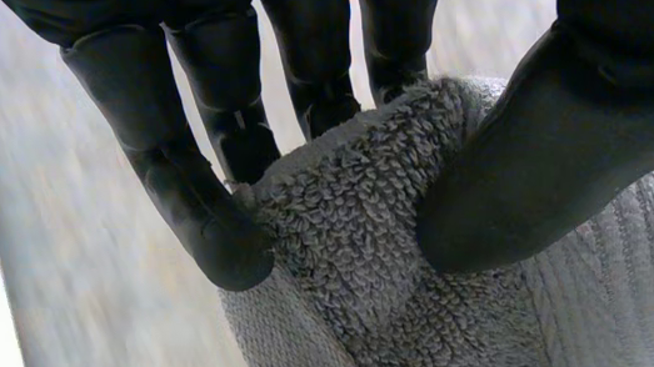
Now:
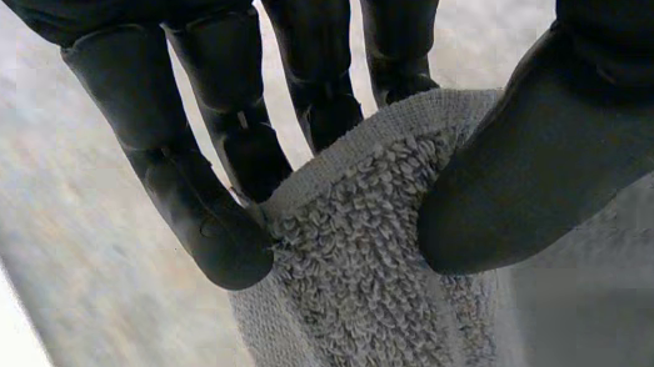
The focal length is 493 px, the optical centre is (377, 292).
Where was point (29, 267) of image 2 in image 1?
[15, 227]
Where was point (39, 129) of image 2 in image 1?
[58, 90]
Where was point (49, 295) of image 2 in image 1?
[29, 259]
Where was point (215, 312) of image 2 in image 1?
[191, 316]
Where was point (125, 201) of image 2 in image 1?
[128, 183]
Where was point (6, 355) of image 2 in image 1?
out of view
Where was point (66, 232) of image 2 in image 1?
[61, 201]
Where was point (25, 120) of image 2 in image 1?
[46, 77]
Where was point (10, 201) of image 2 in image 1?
[12, 156]
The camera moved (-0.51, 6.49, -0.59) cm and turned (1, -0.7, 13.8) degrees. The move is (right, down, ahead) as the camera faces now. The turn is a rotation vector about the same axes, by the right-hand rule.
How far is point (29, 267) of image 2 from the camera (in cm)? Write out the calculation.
Same point in image 1: (15, 227)
Lens distortion: small
With the camera's turn undone = (15, 227) rotated by (-1, 0.7, -13.8) degrees = (20, 323)
Parallax in y = 323 − 267 = 56 px
Pixels from centre = 323 − 292 = 31 px
Depth = (focal length × move down − pixels from centre × move ahead) / parallax = (493 × 6.49 − 31 × (-0.59)) / 56 = (3199.57 − (-18.29)) / 56 = 3217.86 / 56 = 57.5 cm
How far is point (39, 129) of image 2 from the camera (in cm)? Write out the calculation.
Same point in image 1: (58, 90)
Lens distortion: small
With the camera's turn undone = (58, 90) rotated by (-1, 0.7, -13.8) degrees = (31, 181)
Parallax in y = 181 − 129 = 52 px
Pixels from centre = 181 − 292 = -111 px
Depth = (focal length × move down − pixels from centre × move ahead) / parallax = (493 × 6.49 − (-111) × (-0.59)) / 52 = (3199.57 − 65.49) / 52 = 3134.08 / 52 = 60.3 cm
